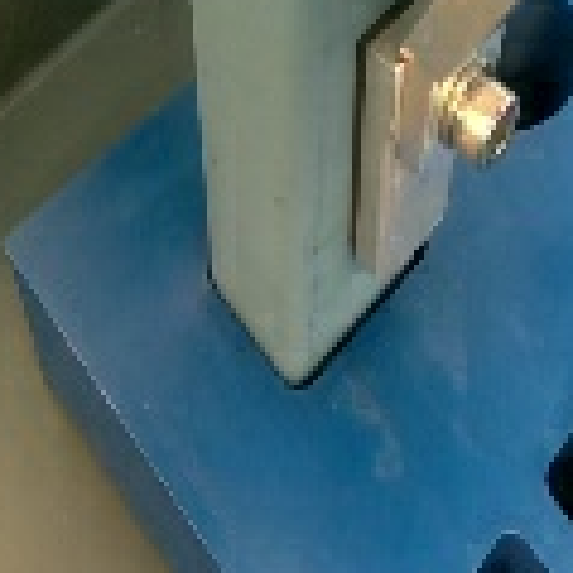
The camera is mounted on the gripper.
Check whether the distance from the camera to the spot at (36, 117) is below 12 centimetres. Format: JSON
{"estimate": false}
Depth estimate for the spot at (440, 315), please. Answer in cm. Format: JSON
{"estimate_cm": 16}
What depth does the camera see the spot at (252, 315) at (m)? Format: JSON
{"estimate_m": 0.14}
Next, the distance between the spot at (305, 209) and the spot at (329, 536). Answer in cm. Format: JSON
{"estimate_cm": 5}
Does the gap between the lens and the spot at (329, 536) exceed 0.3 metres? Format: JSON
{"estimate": false}
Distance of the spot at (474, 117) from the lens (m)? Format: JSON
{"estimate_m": 0.11}
